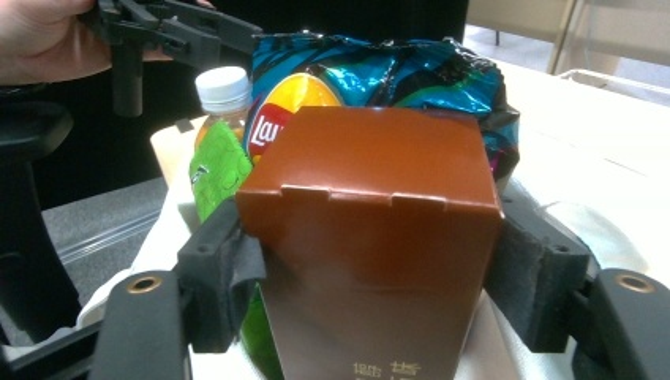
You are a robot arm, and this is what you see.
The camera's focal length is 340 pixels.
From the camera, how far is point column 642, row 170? Approximately 35.1 cm
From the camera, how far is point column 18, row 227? Approximately 35.4 cm
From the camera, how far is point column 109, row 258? Approximately 120.5 cm
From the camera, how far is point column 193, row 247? Approximately 6.5 cm
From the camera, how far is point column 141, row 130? Approximately 119.7 cm
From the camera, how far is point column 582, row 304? Approximately 6.5 cm
